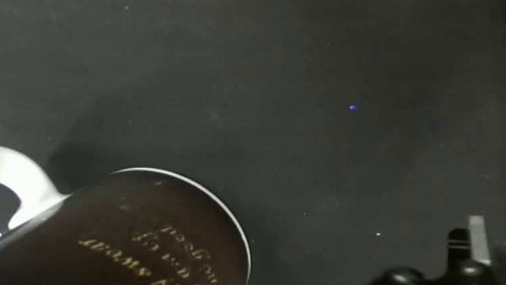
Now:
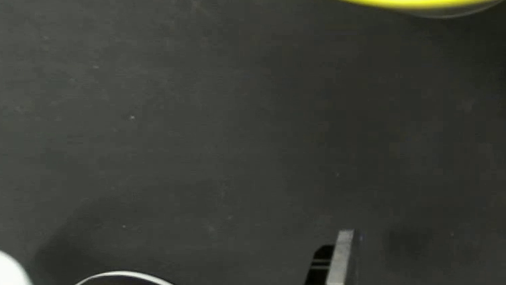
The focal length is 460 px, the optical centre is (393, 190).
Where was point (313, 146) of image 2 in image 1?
[302, 18]
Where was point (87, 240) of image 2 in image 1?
[96, 141]
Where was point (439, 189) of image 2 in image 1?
[423, 48]
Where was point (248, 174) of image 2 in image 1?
[243, 54]
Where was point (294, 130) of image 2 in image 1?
[282, 3]
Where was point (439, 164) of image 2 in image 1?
[421, 22]
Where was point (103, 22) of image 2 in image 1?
out of view
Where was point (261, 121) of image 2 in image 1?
out of view
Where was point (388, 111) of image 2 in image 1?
out of view
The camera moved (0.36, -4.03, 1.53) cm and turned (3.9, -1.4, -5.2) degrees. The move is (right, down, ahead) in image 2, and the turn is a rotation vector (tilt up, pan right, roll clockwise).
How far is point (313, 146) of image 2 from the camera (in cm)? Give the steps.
Match in image 1: (302, 18)
Lens distortion: small
Corrected for the turn = (302, 18) rotated by (-3.9, 1.4, 5.2) degrees = (330, 47)
Parallax in y = 47 - 146 = -99 px
Pixels from centre = 47 - 190 = -143 px
Depth = (focal length * move down - pixels from centre * move ahead) / parallax = (460 * (-4.03) - (-143) * 1.53) / (-99) = (-1853.8 - (-218.79)) / (-99) = -1635.01 / (-99) = 16.5 cm
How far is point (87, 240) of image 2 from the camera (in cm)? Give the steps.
Match in image 1: (96, 141)
Lens distortion: small
Corrected for the turn = (96, 141) rotated by (-3.9, 1.4, 5.2) degrees = (118, 147)
Parallax in y = 147 - 240 = -93 px
Pixels from centre = 147 - 190 = -43 px
Depth = (focal length * move down - pixels from centre * move ahead) / parallax = (460 * (-4.03) - (-43) * 1.53) / (-93) = (-1853.8 - (-65.79)) / (-93) = -1788.01 / (-93) = 19.2 cm
